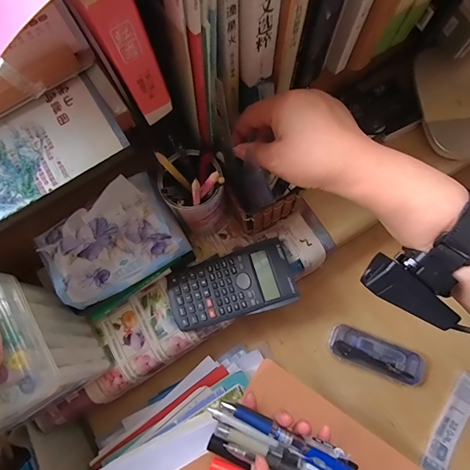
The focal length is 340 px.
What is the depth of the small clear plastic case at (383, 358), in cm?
47.3
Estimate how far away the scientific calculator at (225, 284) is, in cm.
41.9
